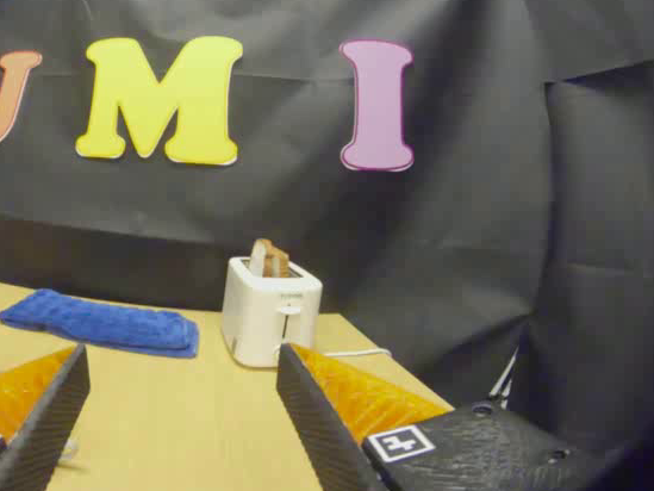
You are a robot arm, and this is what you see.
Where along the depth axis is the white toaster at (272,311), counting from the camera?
~55.2 cm
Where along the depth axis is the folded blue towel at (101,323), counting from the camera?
~58.0 cm
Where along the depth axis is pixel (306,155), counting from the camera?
~72.5 cm
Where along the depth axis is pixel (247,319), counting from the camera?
~55.9 cm
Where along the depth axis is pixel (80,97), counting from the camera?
~62.9 cm
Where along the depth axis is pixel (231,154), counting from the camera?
~70.8 cm
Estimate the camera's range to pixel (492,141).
~74.2 cm
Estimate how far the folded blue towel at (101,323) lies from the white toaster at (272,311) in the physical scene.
~31.0 cm
